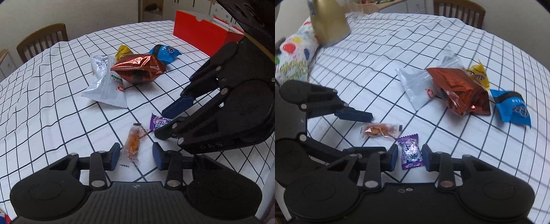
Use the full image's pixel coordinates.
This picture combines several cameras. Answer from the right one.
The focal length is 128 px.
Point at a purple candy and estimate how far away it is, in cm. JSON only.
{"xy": [410, 152], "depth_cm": 15.9}
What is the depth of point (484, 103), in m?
0.166
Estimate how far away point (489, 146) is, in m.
0.159
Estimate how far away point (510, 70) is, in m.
0.228
